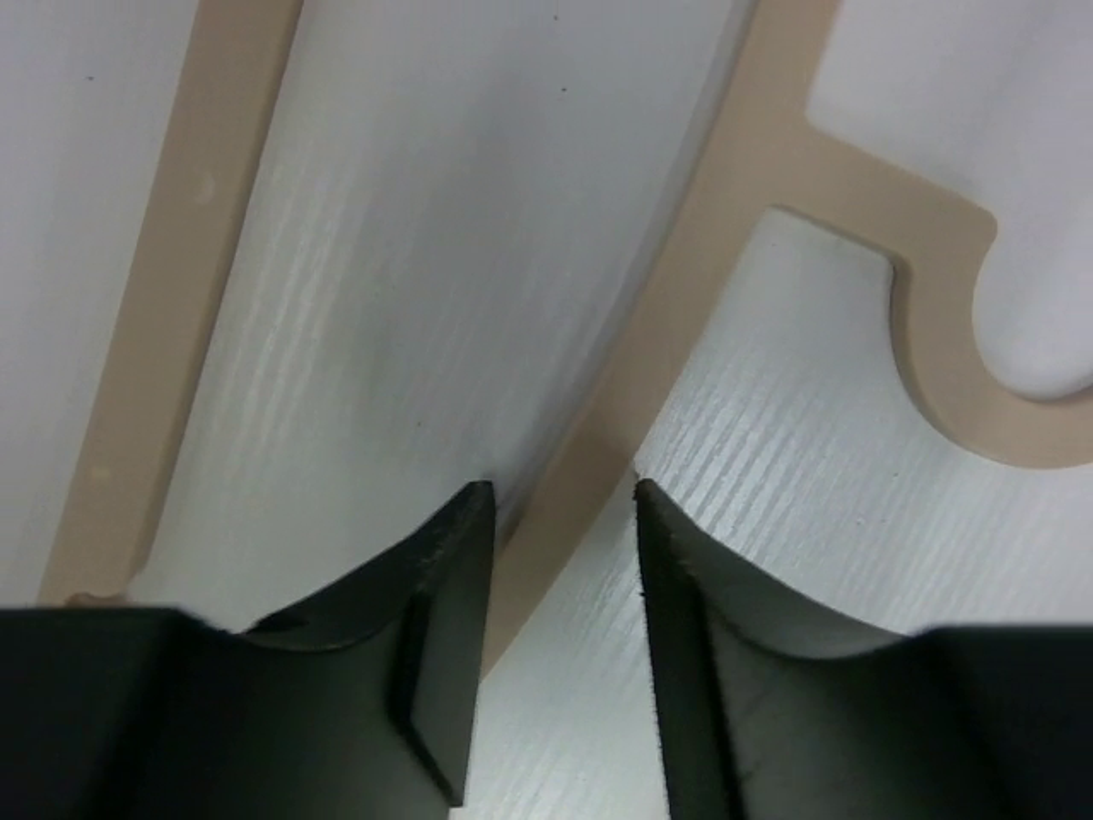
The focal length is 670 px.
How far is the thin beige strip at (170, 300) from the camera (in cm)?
13.1
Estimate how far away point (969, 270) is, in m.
0.143
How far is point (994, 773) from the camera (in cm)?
2.9
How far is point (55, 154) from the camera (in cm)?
12.6
